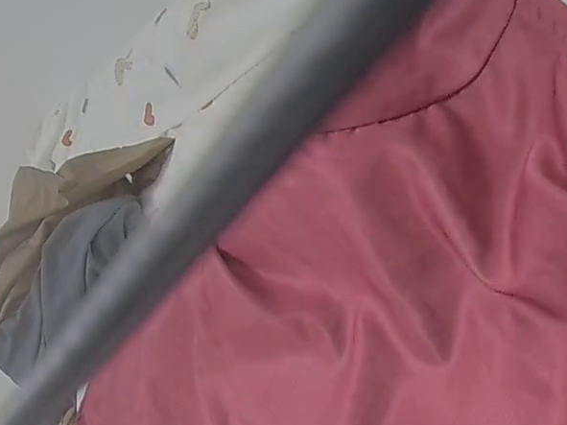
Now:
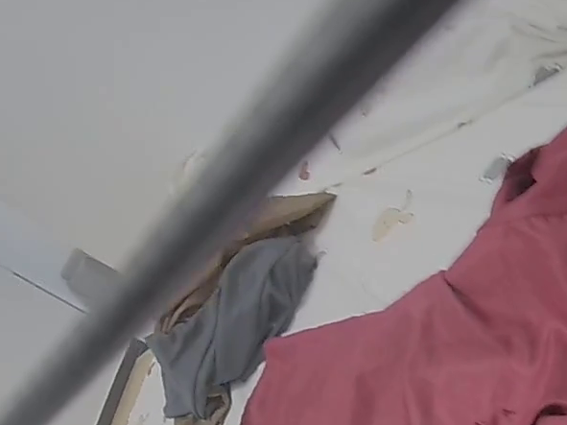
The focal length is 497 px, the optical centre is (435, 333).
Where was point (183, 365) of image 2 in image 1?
[17, 368]
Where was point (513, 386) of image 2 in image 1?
[314, 393]
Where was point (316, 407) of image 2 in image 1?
[132, 413]
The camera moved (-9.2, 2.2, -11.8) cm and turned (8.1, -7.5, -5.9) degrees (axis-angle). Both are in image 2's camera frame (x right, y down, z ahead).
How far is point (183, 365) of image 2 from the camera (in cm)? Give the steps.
Match in image 1: (17, 368)
Lens distortion: too large to triangulate
Depth by eye ≈ 70.4 cm
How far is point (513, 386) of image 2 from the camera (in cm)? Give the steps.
Match in image 1: (314, 393)
Lens distortion: small
Corrected for the turn = (314, 393) rotated by (-8.1, 7.5, 5.9) degrees = (370, 454)
Shift in x = 370 − 513 = -143 px
Pixels from centre = 370 − 435 = -65 px
Depth = (focal length × move right − pixels from centre × move ahead) ÷ shift = (497 × (-9.2) − (-65) × (-11.8)) ÷ (-143) = (-4572.4 − 767) ÷ (-143) = -5339.4 ÷ (-143) = 37.3 cm
